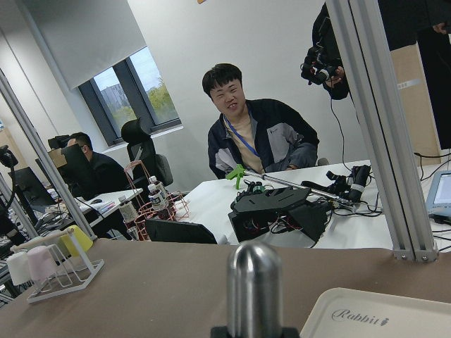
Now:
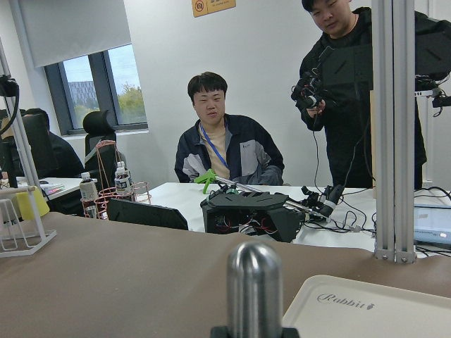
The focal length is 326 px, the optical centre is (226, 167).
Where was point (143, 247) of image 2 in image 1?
[175, 269]
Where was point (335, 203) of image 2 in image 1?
[363, 185]
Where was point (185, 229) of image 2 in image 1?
[212, 242]
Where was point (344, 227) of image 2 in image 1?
[376, 210]
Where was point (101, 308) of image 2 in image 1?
out of view
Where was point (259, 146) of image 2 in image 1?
[288, 127]
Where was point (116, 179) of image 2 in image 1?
[150, 196]
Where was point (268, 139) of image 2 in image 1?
[297, 116]
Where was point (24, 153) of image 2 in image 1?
[63, 193]
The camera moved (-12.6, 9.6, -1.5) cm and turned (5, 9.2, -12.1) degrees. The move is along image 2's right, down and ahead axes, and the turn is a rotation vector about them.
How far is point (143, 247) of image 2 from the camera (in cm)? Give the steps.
Match in image 1: (175, 269)
Lens distortion: small
Corrected for the turn = (175, 269) rotated by (-5, -9.2, 12.1) degrees = (92, 287)
Shift in x = 92 - 143 = -51 px
Pixels from centre = 92 - 226 = -134 px
Depth = (focal length × move right - pixels from centre × move ahead) / shift = (326 × (-12.6) - (-134) × (-1.5)) / (-51) = (-4107.6 - 201) / (-51) = -4308.6 / (-51) = 84.5 cm
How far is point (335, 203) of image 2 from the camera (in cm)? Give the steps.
Match in image 1: (363, 185)
Lens distortion: small
Corrected for the turn = (363, 185) rotated by (-5, -9.2, 12.1) degrees = (297, 234)
Shift in x = 297 - 335 = -38 px
Pixels from centre = 297 - 226 = 71 px
Depth = (focal length × move right - pixels from centre × move ahead) / shift = (326 × (-12.6) - 71 × (-1.5)) / (-38) = (-4107.6 - (-106.5)) / (-38) = -4001.1 / (-38) = 105.3 cm
